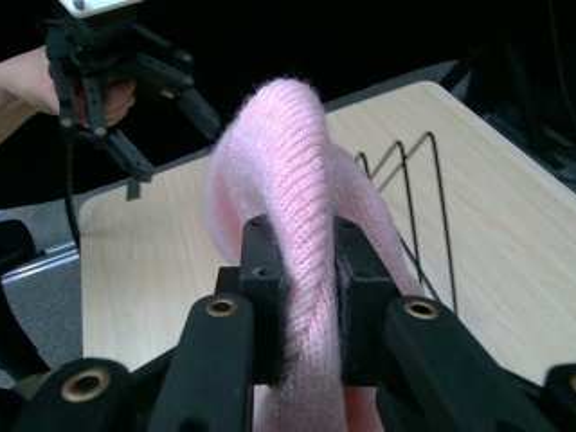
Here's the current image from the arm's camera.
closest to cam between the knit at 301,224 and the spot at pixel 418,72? knit at 301,224
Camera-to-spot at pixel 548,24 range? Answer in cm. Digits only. 126
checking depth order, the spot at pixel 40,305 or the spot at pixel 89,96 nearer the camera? spot at pixel 89,96
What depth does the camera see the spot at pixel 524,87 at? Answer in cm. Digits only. 137
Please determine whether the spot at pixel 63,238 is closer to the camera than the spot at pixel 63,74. no
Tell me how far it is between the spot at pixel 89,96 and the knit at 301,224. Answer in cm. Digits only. 25
